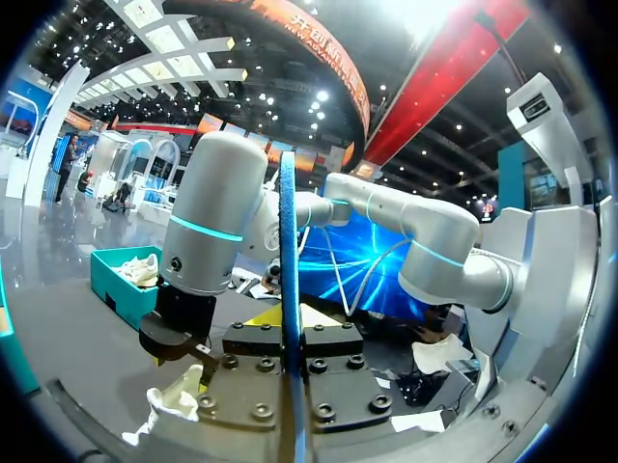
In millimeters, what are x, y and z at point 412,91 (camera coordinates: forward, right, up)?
(2920, 2208, 2788)

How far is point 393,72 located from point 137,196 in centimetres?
683.9

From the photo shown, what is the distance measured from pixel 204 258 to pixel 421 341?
130.33 inches

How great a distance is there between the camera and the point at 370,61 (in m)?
3.048

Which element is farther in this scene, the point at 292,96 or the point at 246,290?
the point at 292,96

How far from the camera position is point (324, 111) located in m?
5.012

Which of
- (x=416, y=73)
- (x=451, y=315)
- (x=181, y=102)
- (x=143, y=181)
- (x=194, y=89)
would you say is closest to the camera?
(x=416, y=73)

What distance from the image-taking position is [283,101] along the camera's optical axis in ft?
16.889

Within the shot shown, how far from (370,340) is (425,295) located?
99.72 inches

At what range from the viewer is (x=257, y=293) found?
3.000 m

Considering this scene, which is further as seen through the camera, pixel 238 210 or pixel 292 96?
pixel 292 96

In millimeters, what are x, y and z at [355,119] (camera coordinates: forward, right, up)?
(4539, 1371, 2851)

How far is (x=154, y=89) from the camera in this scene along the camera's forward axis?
440.6 cm

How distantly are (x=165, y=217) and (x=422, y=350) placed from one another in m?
5.630

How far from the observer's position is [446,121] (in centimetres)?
355.6

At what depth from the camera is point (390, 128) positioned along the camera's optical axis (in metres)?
4.416

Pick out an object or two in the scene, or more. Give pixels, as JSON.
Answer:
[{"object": "insole", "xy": [291, 280]}]

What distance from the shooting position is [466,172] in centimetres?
466.9
